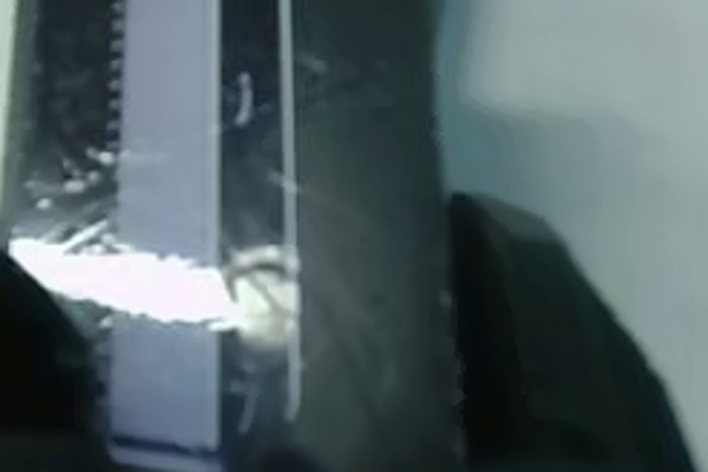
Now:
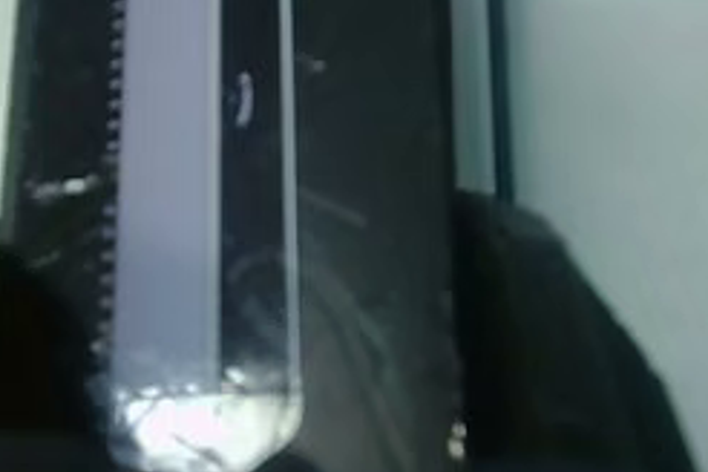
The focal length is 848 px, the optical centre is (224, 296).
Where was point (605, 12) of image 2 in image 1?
[559, 1]
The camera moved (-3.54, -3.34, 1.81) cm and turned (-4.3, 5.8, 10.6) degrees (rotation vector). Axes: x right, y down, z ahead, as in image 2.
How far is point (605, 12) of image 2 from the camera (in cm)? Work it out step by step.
Same point in image 1: (559, 1)
Lens distortion: small
Corrected for the turn = (559, 1) rotated by (4.3, -5.8, -10.6) degrees = (408, -111)
Shift in x = 408 − 605 = -197 px
Pixels from centre = 408 − 224 = 184 px
Depth = (focal length × move right − pixels from centre × move ahead) / shift = (848 × (-3.54) − 184 × 1.81) / (-197) = (-3001.92 − 333.04) / (-197) = -3334.96 / (-197) = 16.9 cm
